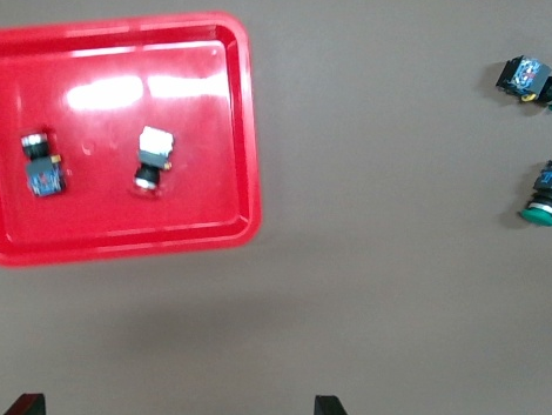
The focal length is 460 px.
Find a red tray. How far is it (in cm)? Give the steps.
Position in the image: (87, 84)
Edge pixels: (95, 22), (115, 256)
Size in the image = √((115 − 95)² + (256 − 22)²) = 235 px
Real size ≈ 26.0 cm
Depth = focal length × real size / size in the image = 460 × 26.0 / 235 = 50.9 cm
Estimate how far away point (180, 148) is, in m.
0.546
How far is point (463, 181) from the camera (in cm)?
56.6
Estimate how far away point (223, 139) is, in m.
0.546
